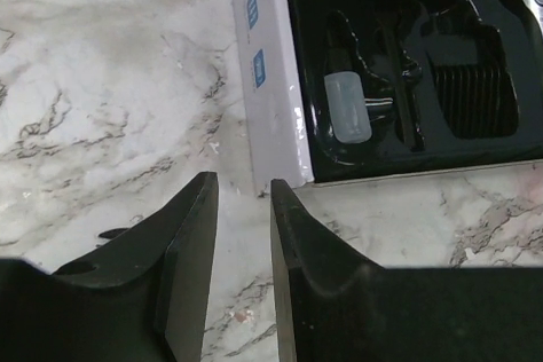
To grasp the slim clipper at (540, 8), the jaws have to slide right.
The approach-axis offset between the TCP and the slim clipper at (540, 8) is 138 mm.
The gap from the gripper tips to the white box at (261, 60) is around 80 mm.
